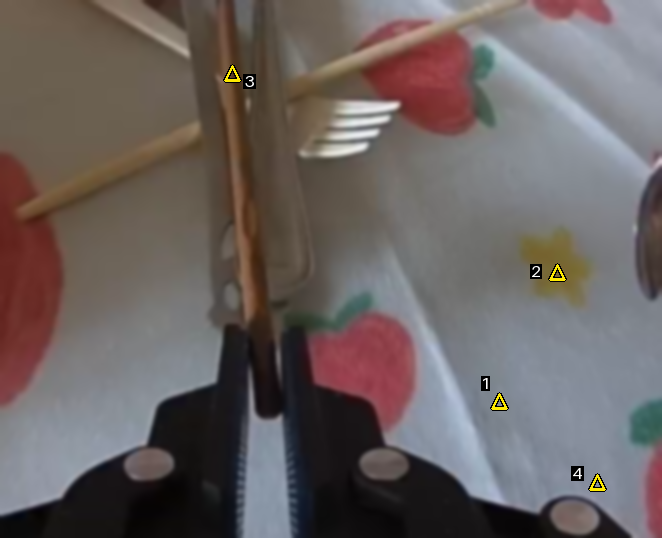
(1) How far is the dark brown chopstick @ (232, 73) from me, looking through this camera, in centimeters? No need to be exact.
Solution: About 17 cm.
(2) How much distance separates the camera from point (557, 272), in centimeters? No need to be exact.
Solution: About 18 cm.
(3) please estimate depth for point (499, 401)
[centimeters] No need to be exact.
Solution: About 16 cm.
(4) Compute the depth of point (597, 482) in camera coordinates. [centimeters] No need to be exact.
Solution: About 16 cm.
